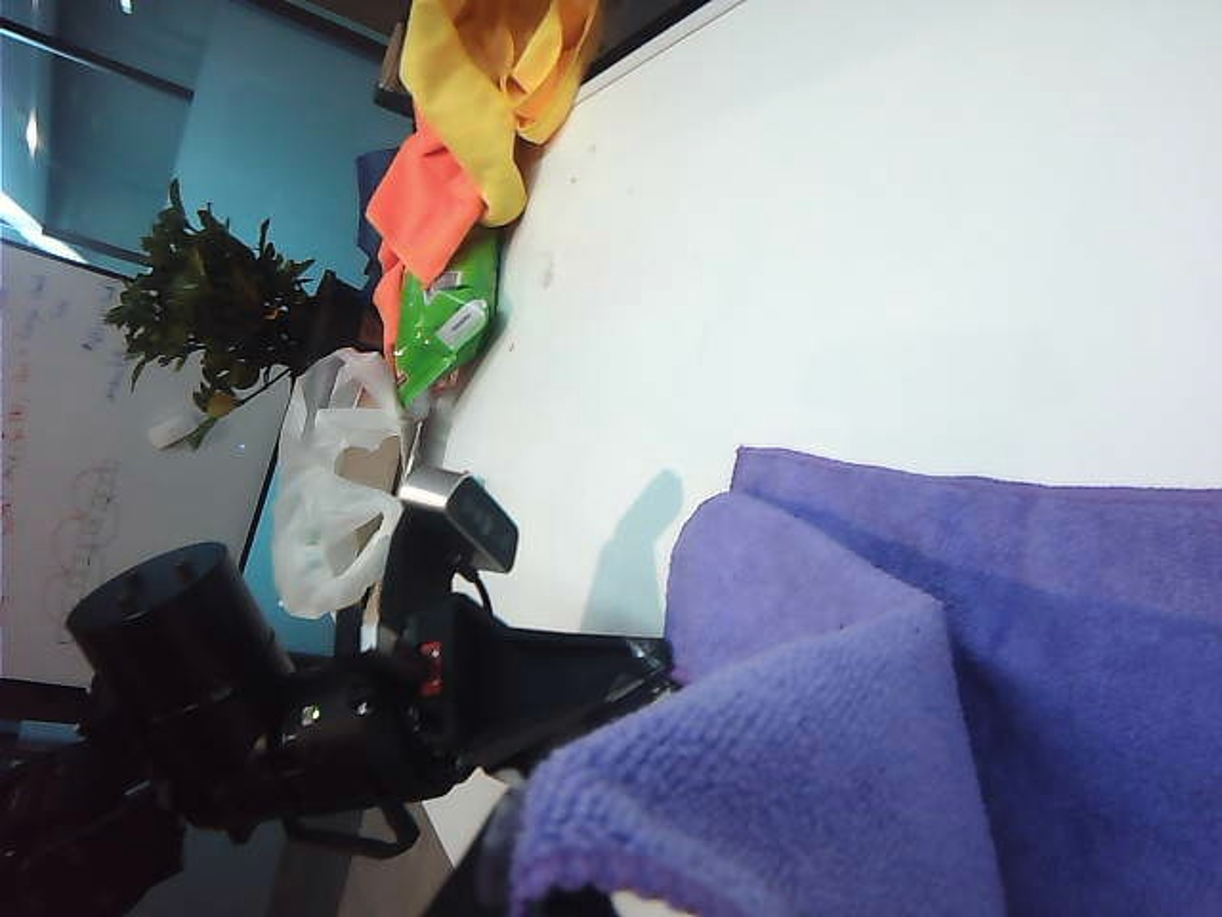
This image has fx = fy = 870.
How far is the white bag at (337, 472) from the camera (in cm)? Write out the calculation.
Physical size: about 23.6 cm
Edges: (334, 611), (340, 351)
Size in the image = sqrt((340 - 334)^2 + (611 - 351)^2) = 260 px
Depth = focal length * physical size / size in the image = 870 * 23.6 / 260 = 79.0 cm
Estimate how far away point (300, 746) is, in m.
0.316
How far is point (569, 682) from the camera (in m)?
0.322
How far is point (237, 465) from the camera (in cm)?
264.0
